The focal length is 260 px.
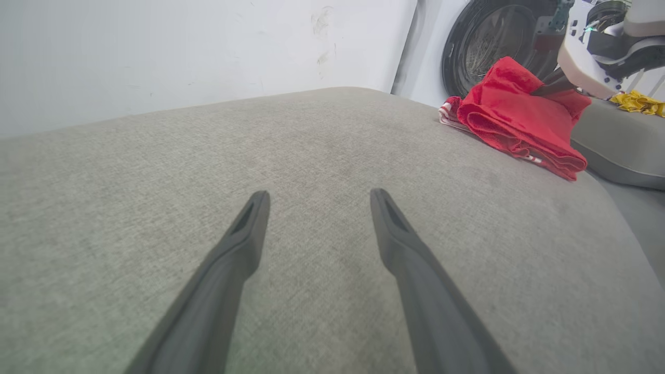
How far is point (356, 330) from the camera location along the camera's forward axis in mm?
103

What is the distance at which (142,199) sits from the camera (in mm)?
146

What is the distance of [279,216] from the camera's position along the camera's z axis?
150 millimetres

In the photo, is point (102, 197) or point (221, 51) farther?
point (221, 51)

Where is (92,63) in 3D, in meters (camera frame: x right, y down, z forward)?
(-0.339, -0.162, 0.347)

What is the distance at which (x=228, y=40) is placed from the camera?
485 millimetres

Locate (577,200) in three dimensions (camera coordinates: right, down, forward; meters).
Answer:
(0.247, 0.023, 0.246)

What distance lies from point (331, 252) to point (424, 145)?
0.194 metres

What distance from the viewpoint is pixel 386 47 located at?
93.3 centimetres

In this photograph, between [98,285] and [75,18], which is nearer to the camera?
[98,285]

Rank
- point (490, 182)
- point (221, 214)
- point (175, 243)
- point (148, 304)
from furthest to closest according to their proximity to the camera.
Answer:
point (490, 182) > point (221, 214) > point (175, 243) > point (148, 304)

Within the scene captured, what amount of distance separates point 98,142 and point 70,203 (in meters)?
0.087

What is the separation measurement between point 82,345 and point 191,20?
1.621ft

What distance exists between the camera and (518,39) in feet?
2.957

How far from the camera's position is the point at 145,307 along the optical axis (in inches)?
3.80

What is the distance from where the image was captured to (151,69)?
40.9cm

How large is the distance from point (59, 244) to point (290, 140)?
0.169m
